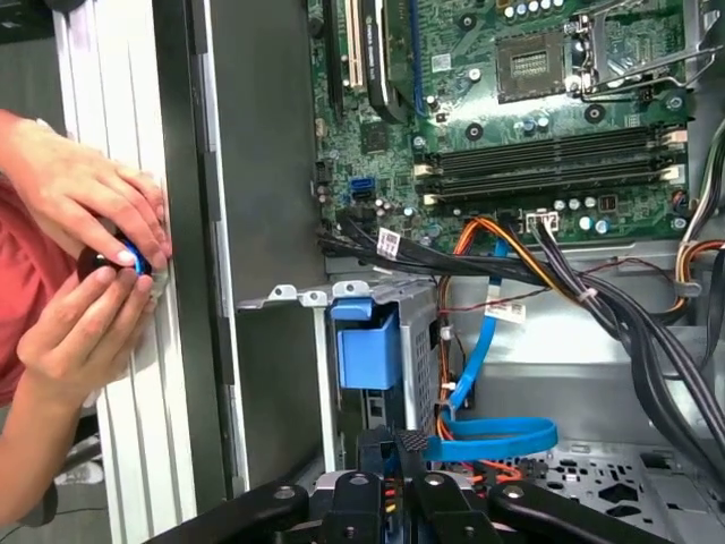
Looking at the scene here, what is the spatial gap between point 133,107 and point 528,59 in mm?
364

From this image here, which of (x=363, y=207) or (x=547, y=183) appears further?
(x=363, y=207)

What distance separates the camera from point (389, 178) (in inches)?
13.06

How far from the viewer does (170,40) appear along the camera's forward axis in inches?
7.92

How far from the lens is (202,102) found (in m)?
0.205

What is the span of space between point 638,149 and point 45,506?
75.0 centimetres

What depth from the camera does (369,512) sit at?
9.6 centimetres

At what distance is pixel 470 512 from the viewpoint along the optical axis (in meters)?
0.095

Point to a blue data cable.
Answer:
(488, 436)

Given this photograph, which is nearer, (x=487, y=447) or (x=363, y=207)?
(x=487, y=447)

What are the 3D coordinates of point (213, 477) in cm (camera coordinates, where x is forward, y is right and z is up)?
(21.0, -6.9, -9.4)

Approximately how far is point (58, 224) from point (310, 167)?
0.248m

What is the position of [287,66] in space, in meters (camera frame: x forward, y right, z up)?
(0.307, -0.050, 0.145)

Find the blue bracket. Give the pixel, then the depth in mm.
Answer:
[365, 346], 197 mm

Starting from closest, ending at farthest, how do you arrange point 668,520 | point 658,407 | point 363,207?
point 658,407 < point 668,520 < point 363,207

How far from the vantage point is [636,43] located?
0.893 ft

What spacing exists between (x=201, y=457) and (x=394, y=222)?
20.1 cm

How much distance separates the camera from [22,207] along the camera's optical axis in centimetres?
59.9

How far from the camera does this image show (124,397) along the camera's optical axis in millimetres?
465
